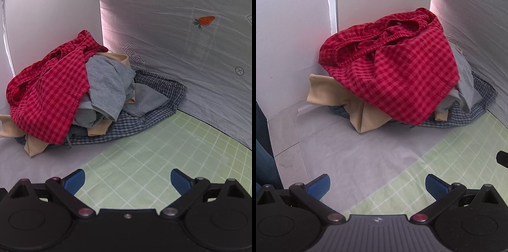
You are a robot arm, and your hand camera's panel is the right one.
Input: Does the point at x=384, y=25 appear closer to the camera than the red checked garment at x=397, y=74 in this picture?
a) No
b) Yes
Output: a
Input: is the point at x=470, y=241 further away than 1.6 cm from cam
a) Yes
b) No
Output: a
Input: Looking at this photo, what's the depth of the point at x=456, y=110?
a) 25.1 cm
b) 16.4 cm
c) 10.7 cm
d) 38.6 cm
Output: d
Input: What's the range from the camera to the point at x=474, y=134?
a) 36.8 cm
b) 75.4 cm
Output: a
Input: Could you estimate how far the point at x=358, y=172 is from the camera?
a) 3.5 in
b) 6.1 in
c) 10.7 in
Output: c
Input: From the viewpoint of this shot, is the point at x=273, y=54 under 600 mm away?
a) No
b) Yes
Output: b
